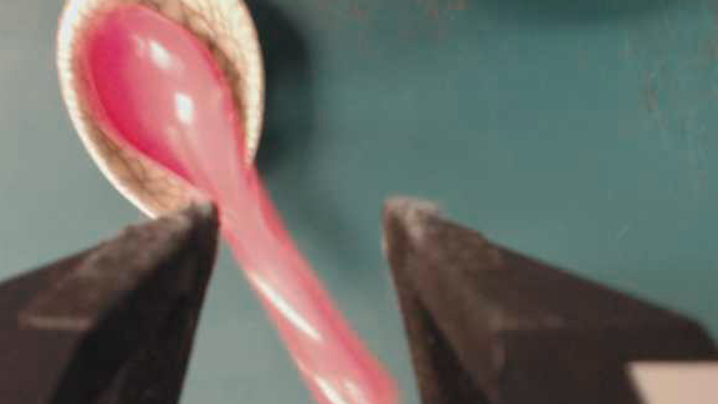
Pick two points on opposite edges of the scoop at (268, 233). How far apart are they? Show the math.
Physical size ≈ 15.0 cm
Opposite edges: (97, 15), (397, 397)
Size in the image = √((397 − 97)² + (397 − 15)²) = 486 px
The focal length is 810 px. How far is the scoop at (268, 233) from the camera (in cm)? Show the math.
Depth = focal length × physical size ÷ size in the image = 810 × 15.0 ÷ 486 = 25.0 cm
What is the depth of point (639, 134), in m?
0.25
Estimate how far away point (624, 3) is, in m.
0.25
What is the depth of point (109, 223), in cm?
26.0
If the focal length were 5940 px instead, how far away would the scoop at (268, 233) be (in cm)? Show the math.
Depth = focal length × physical size ÷ size in the image = 5940 × 15.0 ÷ 486 = 183.3 cm
